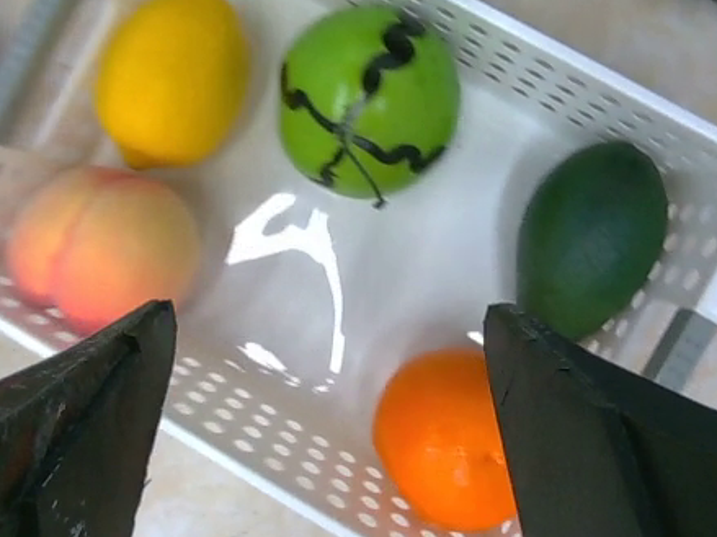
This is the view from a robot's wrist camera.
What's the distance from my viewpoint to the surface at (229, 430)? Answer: 27.8 cm
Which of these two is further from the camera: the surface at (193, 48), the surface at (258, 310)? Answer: The surface at (258, 310)
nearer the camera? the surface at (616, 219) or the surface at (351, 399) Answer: The surface at (616, 219)
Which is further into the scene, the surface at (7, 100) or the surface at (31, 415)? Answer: The surface at (7, 100)
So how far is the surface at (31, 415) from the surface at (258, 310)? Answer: 25.3 cm
